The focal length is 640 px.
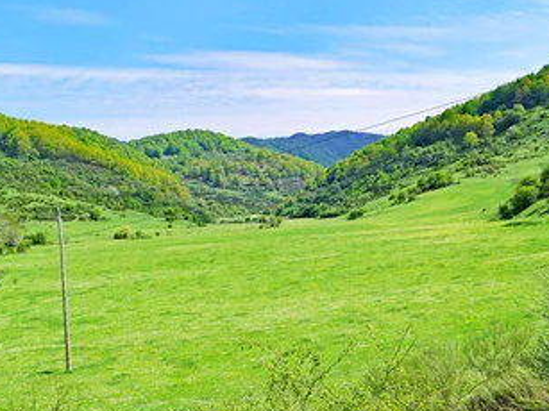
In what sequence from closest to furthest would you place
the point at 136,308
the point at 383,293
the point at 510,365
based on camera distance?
the point at 510,365 → the point at 383,293 → the point at 136,308

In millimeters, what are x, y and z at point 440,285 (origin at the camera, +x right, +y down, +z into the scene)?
(12791, 6137, 49217)

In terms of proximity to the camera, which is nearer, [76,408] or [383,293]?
[76,408]

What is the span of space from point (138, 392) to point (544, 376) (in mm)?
25667

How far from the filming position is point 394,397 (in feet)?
30.1

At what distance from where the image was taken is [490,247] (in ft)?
200

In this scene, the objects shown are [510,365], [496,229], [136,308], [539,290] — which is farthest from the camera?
[496,229]

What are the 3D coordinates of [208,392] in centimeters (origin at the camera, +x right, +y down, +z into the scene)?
(-323, 914, 3142)

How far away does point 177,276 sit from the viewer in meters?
78.0

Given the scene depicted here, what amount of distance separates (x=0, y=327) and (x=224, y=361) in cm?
2763

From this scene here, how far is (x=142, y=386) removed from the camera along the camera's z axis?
3396cm

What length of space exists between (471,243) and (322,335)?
103 ft

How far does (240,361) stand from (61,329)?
23.3 m

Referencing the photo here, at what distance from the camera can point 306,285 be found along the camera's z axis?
6128cm

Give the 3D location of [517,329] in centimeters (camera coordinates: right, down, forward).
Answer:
(766, 392, 2012)

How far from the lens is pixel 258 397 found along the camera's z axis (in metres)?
9.95

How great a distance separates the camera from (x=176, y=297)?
6350 cm

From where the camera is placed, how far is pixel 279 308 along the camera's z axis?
5156 centimetres

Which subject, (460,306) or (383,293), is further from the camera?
(383,293)

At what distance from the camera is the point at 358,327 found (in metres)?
40.6

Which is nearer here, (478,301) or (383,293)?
(478,301)

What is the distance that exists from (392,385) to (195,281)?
208 ft

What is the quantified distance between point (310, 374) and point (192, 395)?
75.5ft
